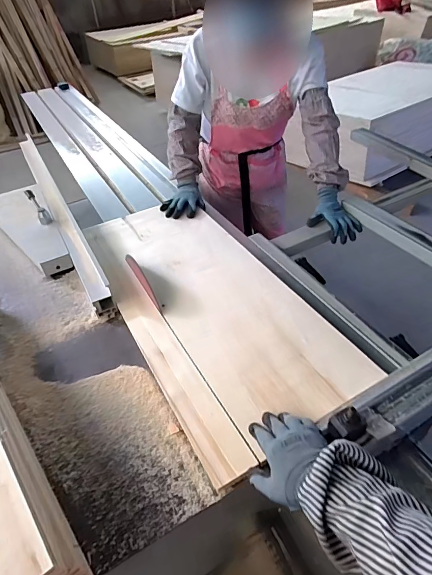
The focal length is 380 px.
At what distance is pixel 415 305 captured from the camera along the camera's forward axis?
1.433 m

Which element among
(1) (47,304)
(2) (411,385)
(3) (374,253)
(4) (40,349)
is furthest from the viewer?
(3) (374,253)

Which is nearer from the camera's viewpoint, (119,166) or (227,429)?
(227,429)

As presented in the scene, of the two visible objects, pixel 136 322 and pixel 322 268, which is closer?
pixel 136 322

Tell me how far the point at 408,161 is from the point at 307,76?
20.51 inches

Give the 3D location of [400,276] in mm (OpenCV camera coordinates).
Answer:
(687, -42, 1409)

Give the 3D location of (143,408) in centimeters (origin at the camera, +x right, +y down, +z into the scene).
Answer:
(-12.4, 20.7, 64.7)

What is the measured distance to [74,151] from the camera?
4.690 feet

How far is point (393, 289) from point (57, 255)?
121.1cm

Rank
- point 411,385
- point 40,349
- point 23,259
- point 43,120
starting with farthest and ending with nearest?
point 43,120
point 23,259
point 40,349
point 411,385

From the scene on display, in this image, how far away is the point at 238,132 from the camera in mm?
1162

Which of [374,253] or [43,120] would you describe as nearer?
[374,253]

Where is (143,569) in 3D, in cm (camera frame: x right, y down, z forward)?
(-19.6, 76.9, 103.8)

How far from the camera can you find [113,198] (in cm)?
116.4

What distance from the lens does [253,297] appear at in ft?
2.619

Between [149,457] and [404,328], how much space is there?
4.216 ft

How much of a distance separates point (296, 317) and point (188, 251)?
326mm

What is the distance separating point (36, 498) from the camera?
45.4 centimetres

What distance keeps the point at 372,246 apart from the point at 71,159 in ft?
3.812

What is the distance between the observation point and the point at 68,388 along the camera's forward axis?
0.683m

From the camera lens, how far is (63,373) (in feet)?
2.325

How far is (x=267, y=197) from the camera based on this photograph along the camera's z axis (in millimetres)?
1351

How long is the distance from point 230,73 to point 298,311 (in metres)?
0.712
